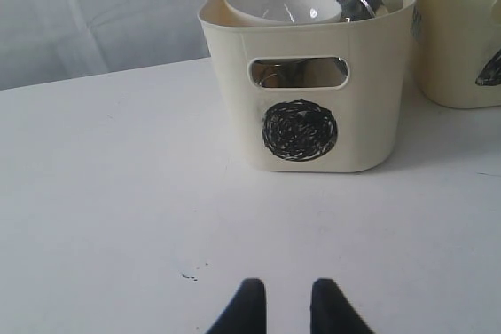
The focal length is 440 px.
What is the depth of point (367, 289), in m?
0.307
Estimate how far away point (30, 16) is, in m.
0.685
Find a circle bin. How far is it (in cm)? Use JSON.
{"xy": [332, 122], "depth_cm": 37.3}
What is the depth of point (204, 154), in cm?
47.7
